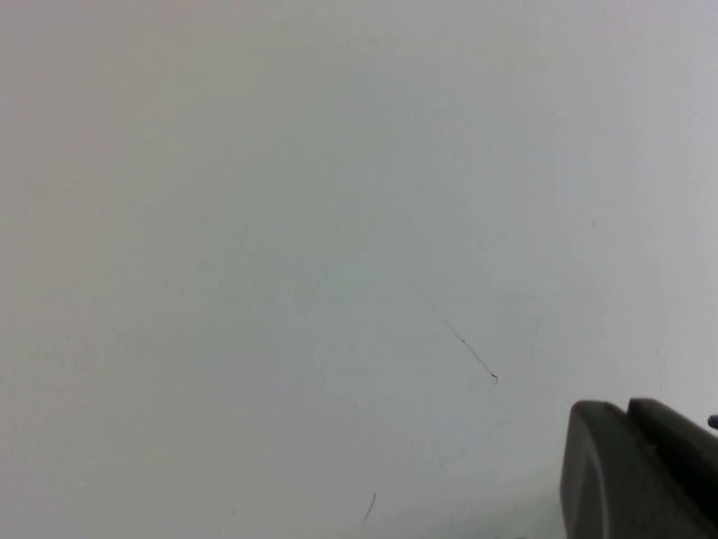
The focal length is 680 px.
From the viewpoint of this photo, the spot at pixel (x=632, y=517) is 76 mm away.
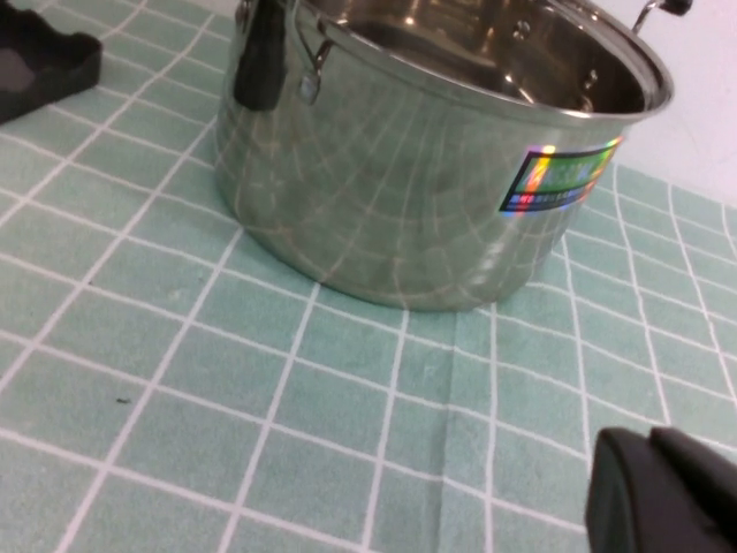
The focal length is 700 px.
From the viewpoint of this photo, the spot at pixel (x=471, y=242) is 326 mm away.
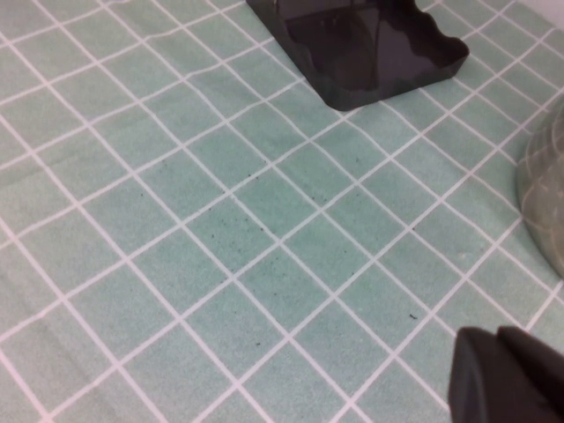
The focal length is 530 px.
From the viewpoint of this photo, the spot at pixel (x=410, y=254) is 338 mm away.
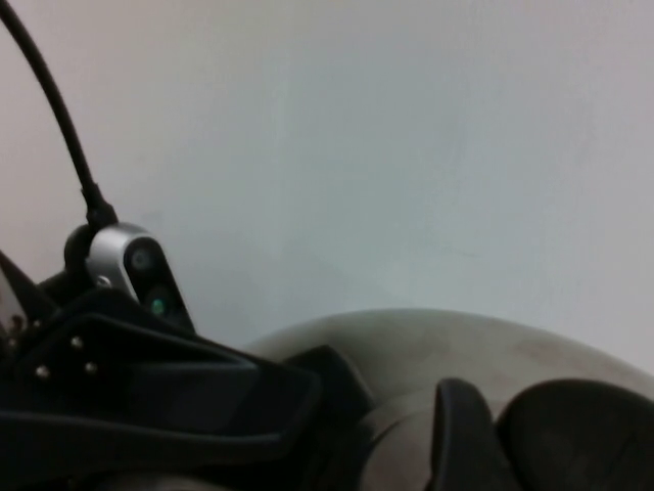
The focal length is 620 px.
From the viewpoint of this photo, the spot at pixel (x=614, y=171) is 473 mm away.
